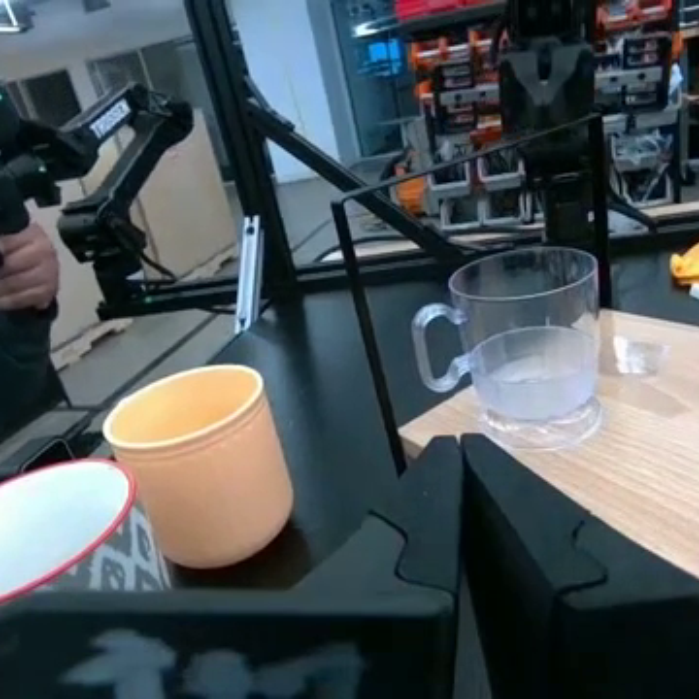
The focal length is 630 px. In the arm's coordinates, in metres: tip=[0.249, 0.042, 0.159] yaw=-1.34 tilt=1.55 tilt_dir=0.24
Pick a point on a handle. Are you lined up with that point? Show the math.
Handle: at (433, 311)
Going straight down, the gripper lands: below the picture
Error right in the picture ≈ 0.001 m
Error up in the picture ≈ 0.200 m
Picture right, in the arm's axes = (cos(yaw), sin(yaw)) = (cos(-1.34), sin(-1.34)) = (0.229, -0.973)
Picture up, in the arm's axes = (-sin(yaw), cos(yaw)) = (0.973, 0.229)
Move = error right × picture right + error up × picture up = 0.001 × (0.229, -0.973) + 0.200 × (0.973, 0.229) = (0.195, 0.045) m
Target = tip + move = (0.249, 0.042) + (0.195, 0.045) = (0.444, 0.087) m
Distance to move = √(0.195² + 0.045²) = 0.200 m
Lined up (within 0.02 m)? 0.200 ≥ 0.02, so no
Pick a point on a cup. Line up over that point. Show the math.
Cup: at (218, 507)
Going straight down, the gripper lands: below the picture
Error right in the picture ≈ -0.128 m
Error up in the picture ≈ 0.177 m
Picture right, in the arm's axes = (cos(yaw), sin(yaw)) = (cos(-1.34), sin(-1.34)) = (0.229, -0.973)
Picture up, in the arm's axes = (-sin(yaw), cos(yaw)) = (0.973, 0.229)
Move = error right × picture right + error up × picture up = -0.128 × (0.229, -0.973) + 0.177 × (0.973, 0.229) = (0.143, 0.165) m
Target = tip + move = (0.249, 0.042) + (0.143, 0.165) = (0.392, 0.207) m
Distance to move = √(0.143² + 0.165²) = 0.218 m
Lined up before the move (within 0.02 m)? 0.218 ≥ 0.02, so no
